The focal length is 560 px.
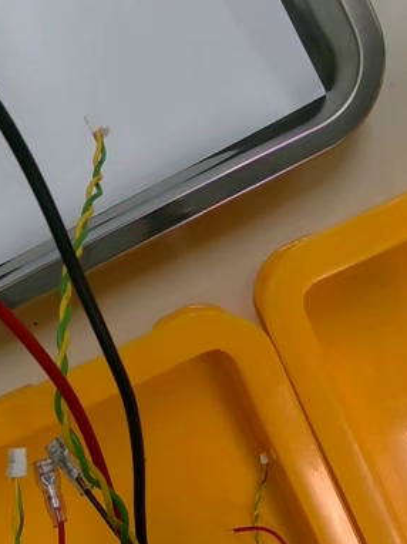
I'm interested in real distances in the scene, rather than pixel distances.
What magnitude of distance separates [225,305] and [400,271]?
3.32 inches

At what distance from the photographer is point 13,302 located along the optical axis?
9.42 inches

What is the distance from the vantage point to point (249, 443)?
281 millimetres

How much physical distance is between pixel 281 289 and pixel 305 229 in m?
0.074

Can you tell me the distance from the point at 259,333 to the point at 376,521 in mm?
89

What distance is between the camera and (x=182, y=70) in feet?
0.868

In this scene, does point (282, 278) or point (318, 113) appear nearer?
point (282, 278)

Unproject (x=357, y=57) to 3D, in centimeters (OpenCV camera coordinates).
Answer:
(6.2, -8.7, 24.1)

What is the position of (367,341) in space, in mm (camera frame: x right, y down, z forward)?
(79, 34, 280)

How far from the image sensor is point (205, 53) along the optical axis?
26.5 centimetres

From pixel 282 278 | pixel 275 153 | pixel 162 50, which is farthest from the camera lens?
pixel 162 50

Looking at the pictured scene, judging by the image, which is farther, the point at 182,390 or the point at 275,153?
the point at 182,390

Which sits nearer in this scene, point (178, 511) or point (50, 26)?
point (50, 26)

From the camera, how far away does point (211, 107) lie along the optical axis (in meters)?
0.267

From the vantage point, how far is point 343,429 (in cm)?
21.7

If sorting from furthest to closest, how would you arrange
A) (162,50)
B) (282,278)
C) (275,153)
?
(162,50), (275,153), (282,278)

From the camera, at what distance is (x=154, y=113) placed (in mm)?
265

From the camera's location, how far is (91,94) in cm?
26.3

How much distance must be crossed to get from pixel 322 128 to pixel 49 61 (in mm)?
128

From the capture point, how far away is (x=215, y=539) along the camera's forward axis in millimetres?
284

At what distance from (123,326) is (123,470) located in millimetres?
74

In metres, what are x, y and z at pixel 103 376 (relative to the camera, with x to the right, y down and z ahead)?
(-0.038, 0.040, 0.208)

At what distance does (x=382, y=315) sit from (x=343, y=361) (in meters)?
0.028
